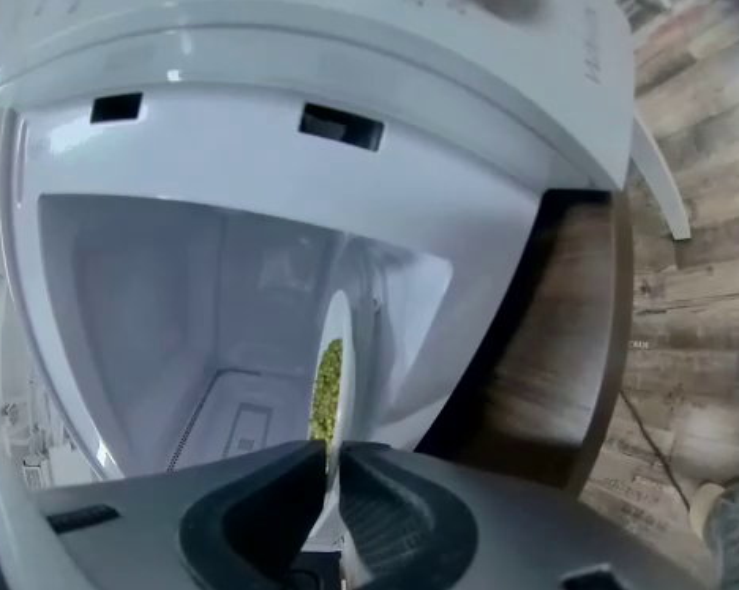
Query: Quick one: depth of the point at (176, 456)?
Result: Around 179 millimetres
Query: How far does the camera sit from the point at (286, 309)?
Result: Around 353 millimetres
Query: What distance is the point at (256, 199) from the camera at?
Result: Around 67 millimetres
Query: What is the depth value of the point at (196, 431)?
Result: Around 228 millimetres
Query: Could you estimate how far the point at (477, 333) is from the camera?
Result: Around 102 millimetres
